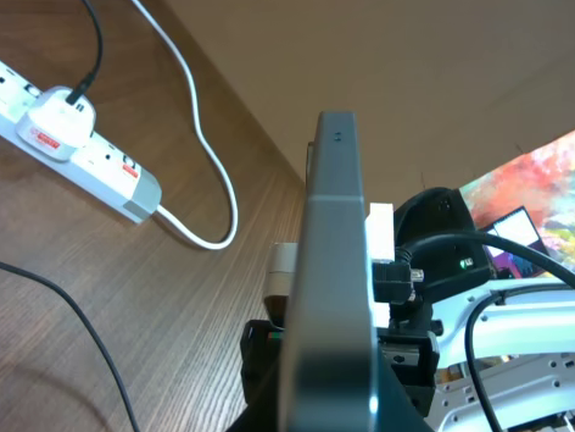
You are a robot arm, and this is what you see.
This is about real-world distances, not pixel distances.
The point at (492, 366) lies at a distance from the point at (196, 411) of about 0.307 metres.
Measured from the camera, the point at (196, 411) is 0.405 metres away.
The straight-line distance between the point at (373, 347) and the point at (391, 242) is 0.111 metres.
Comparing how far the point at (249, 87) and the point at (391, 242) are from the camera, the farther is the point at (249, 87).
